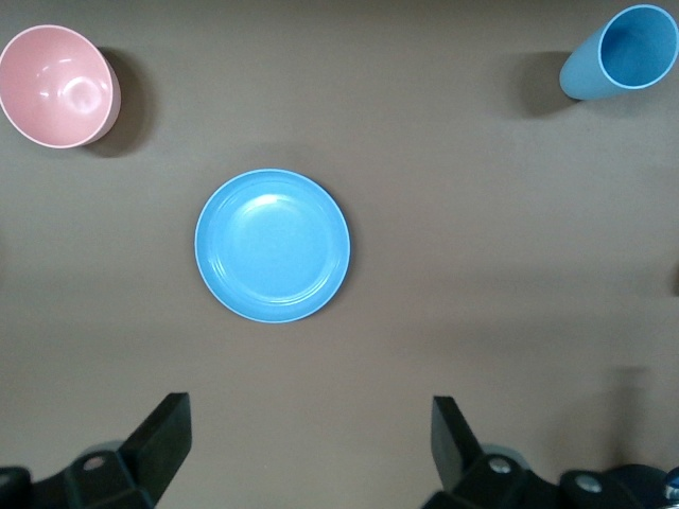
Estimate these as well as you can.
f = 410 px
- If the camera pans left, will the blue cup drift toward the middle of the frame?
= no
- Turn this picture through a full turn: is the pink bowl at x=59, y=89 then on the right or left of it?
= left
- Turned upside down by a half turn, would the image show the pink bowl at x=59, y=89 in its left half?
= no
